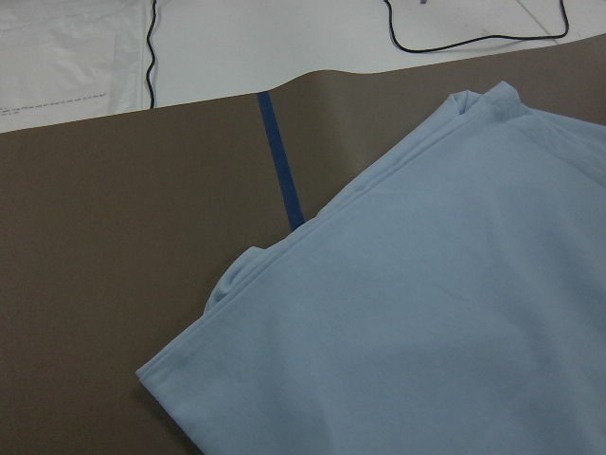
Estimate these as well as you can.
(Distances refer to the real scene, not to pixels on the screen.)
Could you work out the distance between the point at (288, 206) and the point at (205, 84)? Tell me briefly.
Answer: Around 30.5 cm, point to point.
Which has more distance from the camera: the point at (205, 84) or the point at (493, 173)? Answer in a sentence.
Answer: The point at (205, 84) sits farther back.
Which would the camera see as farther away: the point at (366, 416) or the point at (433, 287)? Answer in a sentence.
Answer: That's the point at (433, 287).
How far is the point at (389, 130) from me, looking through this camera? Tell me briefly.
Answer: 34.3 cm from the camera.
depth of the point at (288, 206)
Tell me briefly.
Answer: Maybe 30.3 cm.
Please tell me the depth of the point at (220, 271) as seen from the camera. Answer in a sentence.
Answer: I'd say 27.6 cm.
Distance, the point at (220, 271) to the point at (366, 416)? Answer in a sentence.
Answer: It comes to 12.1 cm.
